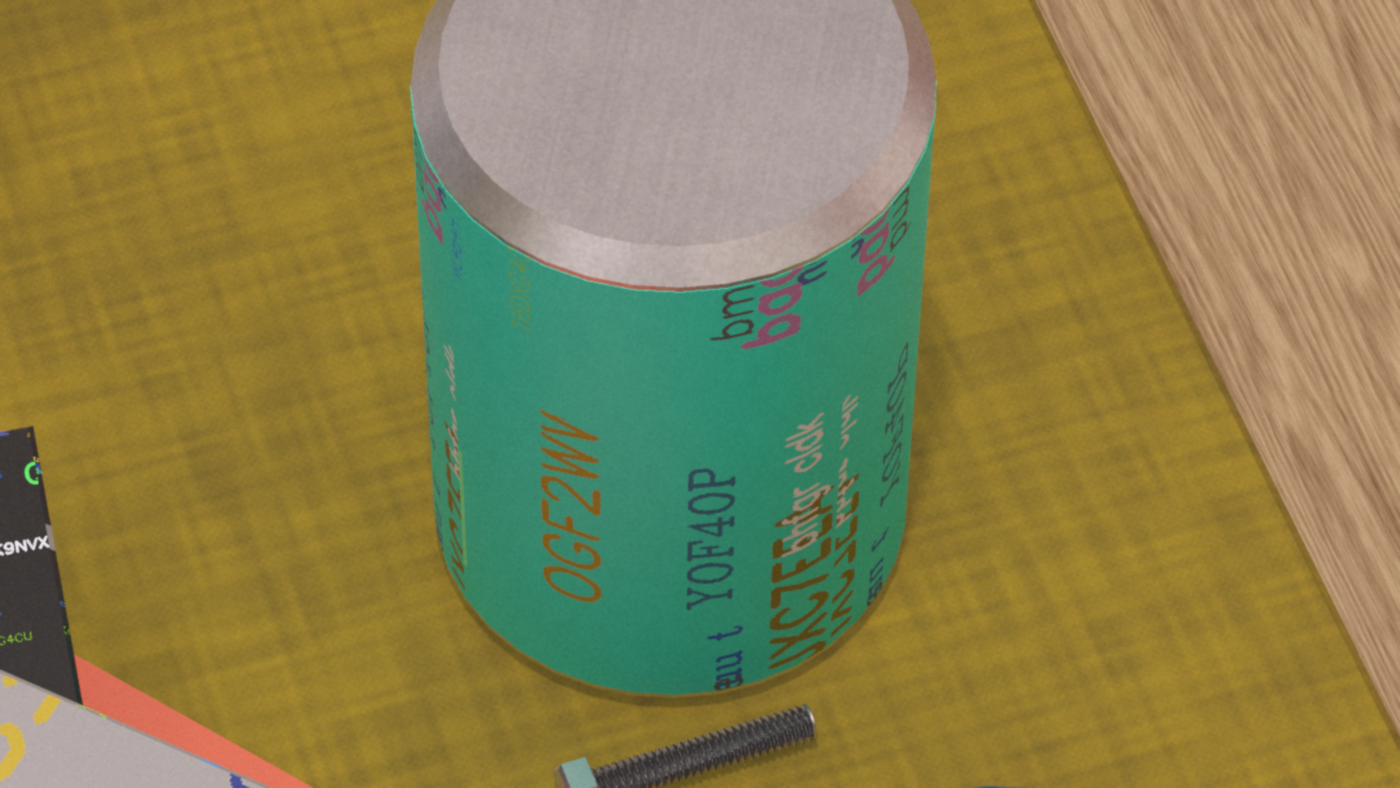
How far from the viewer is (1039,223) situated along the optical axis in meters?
0.832

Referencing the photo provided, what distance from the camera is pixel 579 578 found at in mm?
750

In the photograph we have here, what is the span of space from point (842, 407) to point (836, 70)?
5.1cm

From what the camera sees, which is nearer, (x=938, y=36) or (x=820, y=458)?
(x=820, y=458)

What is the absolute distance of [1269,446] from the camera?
1.580 m

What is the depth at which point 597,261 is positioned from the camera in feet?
2.264

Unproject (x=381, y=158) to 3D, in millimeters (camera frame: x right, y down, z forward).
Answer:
(-53, -39, 839)

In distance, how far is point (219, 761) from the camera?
0.766 meters

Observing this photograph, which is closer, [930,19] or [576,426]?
[576,426]

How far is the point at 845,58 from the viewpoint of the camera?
2.326ft

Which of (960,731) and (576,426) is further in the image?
(960,731)

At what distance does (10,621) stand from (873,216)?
14.6 cm

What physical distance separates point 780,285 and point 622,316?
0.022m

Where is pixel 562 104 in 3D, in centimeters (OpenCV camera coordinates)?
(-1.9, -4.0, 70.3)

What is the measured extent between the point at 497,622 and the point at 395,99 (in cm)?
11.3

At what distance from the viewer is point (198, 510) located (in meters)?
0.796

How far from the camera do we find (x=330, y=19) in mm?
857
